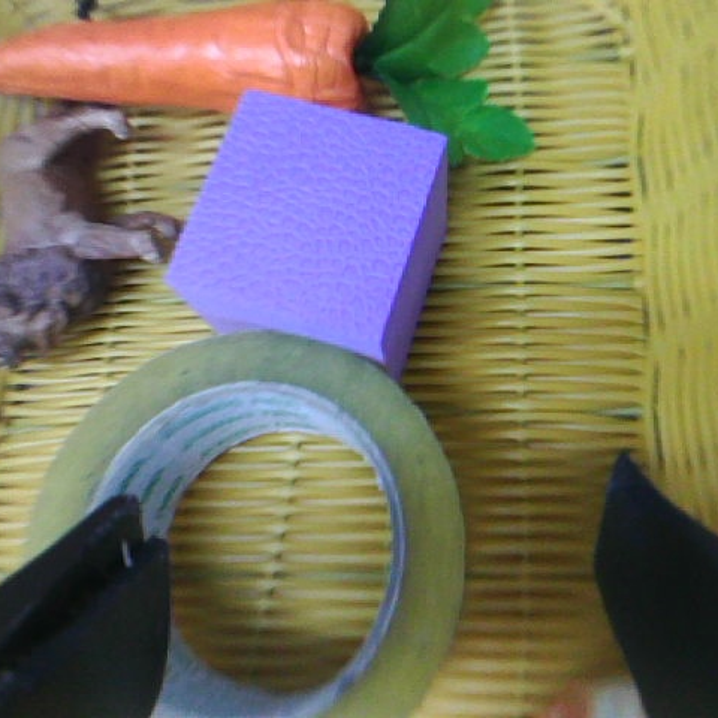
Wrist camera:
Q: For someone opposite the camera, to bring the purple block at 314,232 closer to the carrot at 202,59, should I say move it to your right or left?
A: Right.
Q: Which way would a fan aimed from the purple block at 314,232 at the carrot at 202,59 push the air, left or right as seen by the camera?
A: Left.
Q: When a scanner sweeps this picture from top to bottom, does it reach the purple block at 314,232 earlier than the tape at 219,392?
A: Yes.
